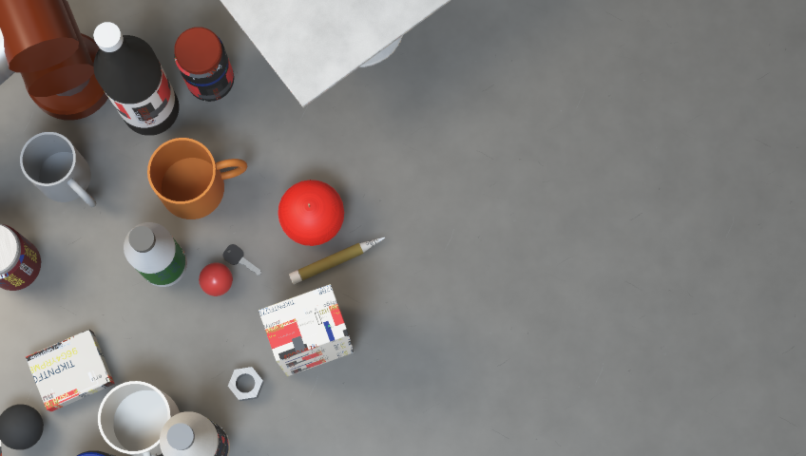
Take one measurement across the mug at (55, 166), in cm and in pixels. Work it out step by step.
Real size ≈ 11.6 cm
Edges: (28, 140), (94, 205)
Size in the image = √((94 − 28)² + (205 − 140)²) = 93 px
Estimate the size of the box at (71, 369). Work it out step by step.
Real size ≈ 8.8 cm
Edges: (37, 384), (102, 356)
Size in the image = √((102 − 37)² + (384 − 356)²) = 71 px
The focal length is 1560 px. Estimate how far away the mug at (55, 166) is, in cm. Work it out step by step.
Depth = focal length × real size / size in the image = 1560 × 11.6 / 93 = 194.6 cm
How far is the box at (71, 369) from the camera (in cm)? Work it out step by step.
Depth = focal length × real size / size in the image = 1560 × 8.8 / 71 = 193.4 cm
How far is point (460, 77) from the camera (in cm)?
206.4
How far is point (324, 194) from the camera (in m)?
1.960
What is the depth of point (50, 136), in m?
1.963
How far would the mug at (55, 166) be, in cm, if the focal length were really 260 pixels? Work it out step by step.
Depth = focal length × real size / size in the image = 260 × 11.6 / 93 = 32.4 cm
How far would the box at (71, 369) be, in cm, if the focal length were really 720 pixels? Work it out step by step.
Depth = focal length × real size / size in the image = 720 × 8.8 / 71 = 89.2 cm
